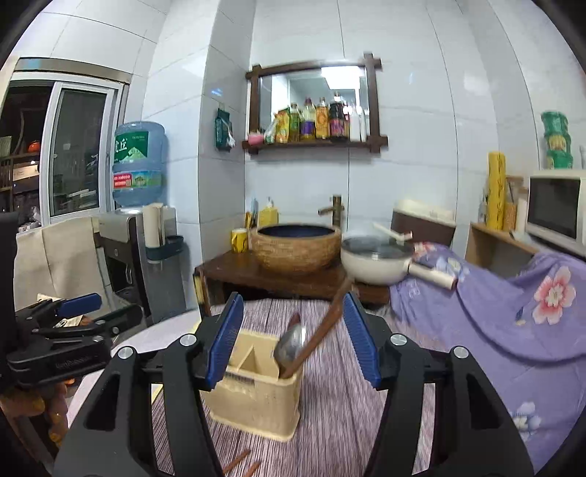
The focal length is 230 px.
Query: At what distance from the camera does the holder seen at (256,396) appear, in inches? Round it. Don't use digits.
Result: Eight inches
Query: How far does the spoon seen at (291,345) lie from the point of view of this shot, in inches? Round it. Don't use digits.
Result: Nine inches
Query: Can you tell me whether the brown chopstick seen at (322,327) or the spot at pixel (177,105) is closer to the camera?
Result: The brown chopstick seen at (322,327)
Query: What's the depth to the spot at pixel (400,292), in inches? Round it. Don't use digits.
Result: Twenty-seven inches
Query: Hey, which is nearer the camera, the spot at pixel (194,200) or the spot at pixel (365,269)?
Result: The spot at pixel (365,269)
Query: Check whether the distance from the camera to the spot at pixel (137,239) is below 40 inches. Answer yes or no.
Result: Yes
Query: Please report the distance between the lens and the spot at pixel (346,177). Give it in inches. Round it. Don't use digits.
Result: Forty-three inches
